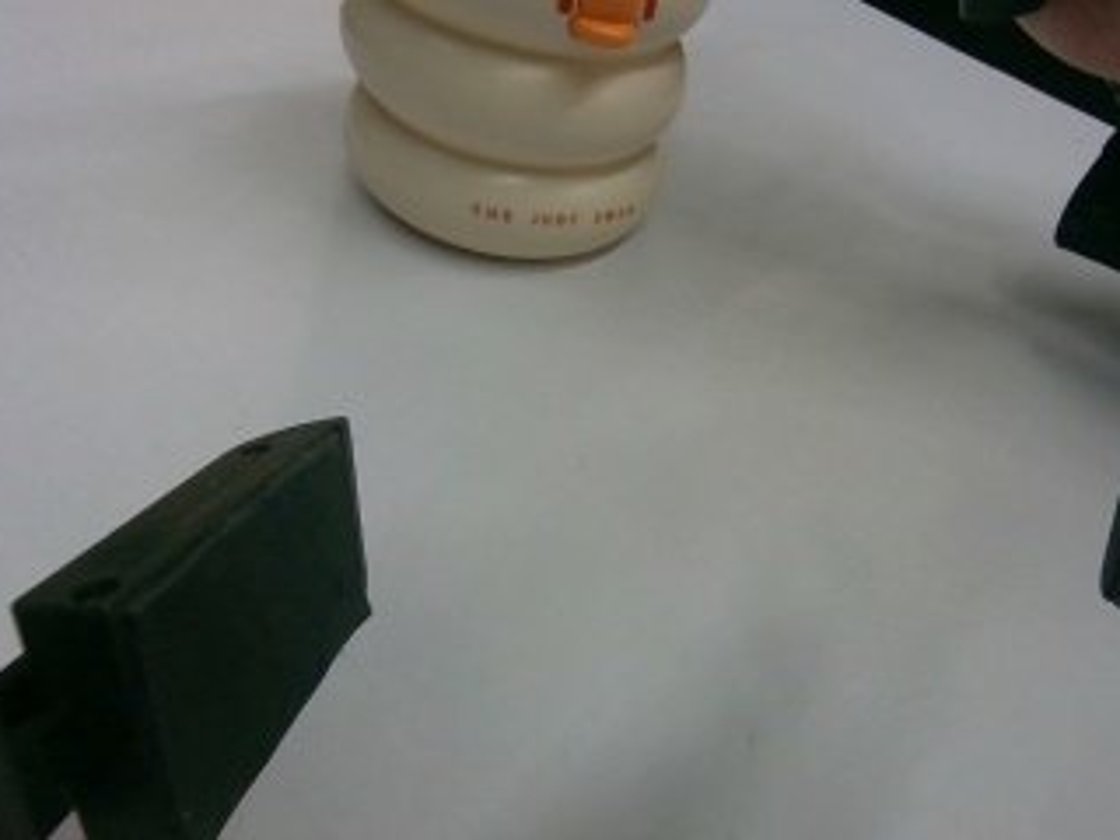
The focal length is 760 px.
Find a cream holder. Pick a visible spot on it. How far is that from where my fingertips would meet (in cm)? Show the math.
Where the fingertips would meet: pixel (726, 471), depth ~ 11.4 cm
Cream holder: pixel (509, 120), depth ~ 20.1 cm
Ahead = object depth - fingertip depth = 20.1 - 11.4 = 8.7 cm
Right of the fingertips ~ -5.0 cm
Down from the fingertips ~ -8.7 cm
Straight-line distance = sqrt(ahead**2 + right**2 + down**2) = sqrt(8.7**2 + (-5.0)**2 + (-8.7)**2) = 13.3 cm
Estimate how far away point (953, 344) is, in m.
0.275
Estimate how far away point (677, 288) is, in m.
0.254
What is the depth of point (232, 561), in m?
0.067
